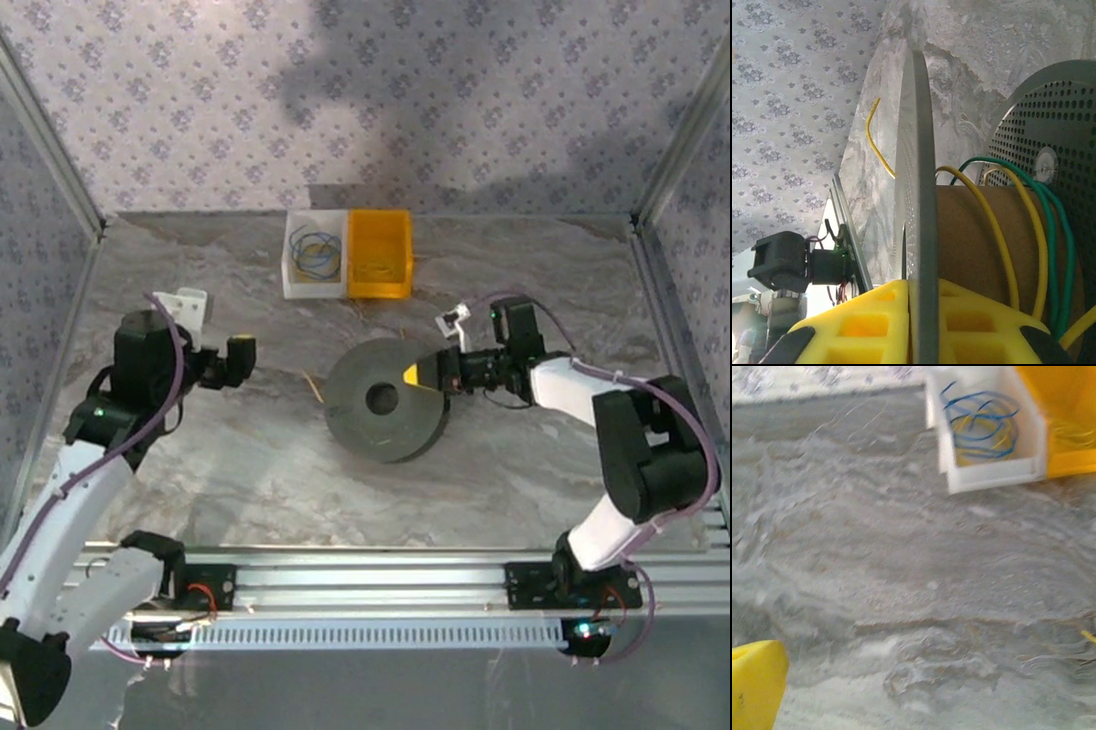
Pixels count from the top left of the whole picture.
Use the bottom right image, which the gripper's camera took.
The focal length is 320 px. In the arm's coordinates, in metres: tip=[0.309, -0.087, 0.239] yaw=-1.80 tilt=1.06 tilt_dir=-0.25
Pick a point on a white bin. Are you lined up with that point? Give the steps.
White bin: pixel (995, 479)
Spot straight below the gripper: (934, 721)
Offset right in the picture ≈ 0.066 m
Offset up in the picture ≈ 0.247 m
Picture right, in the arm's axes = (cos(yaw), sin(yaw)) = (cos(-1.80), sin(-1.80)) = (-0.227, -0.974)
Picture up, in the arm's axes = (-sin(yaw), cos(yaw)) = (0.974, -0.227)
Move = offset right × picture right + offset up × picture up = 0.066 × (-0.227, -0.974) + 0.247 × (0.974, -0.227) = (0.226, -0.120) m
New position = tip + move = (0.309, -0.087) + (0.226, -0.120) = (0.535, -0.207) m
Length of the move = √(0.226² + (-0.120)²) = 0.256 m
Lined up (within 0.02 m)? 0.256 ≥ 0.02, so no
